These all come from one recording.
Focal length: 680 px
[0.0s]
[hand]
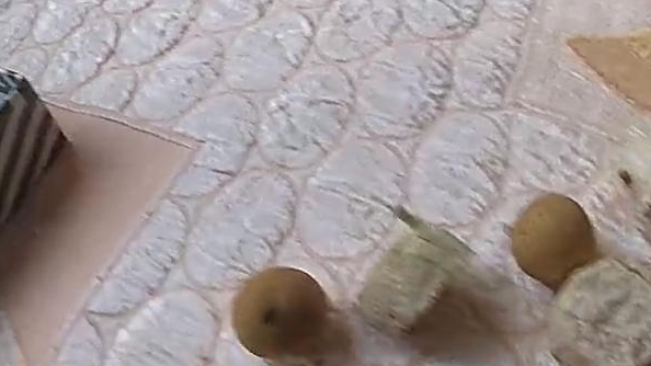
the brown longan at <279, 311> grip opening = 2.6 centimeters.
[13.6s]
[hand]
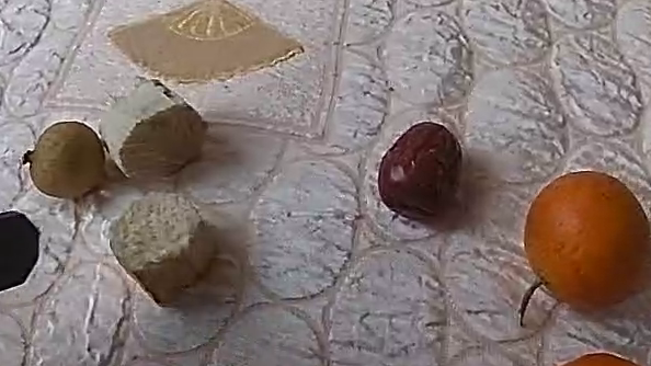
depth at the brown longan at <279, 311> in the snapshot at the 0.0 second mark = 17.1 centimeters.
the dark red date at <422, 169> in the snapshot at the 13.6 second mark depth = 17.1 centimeters.
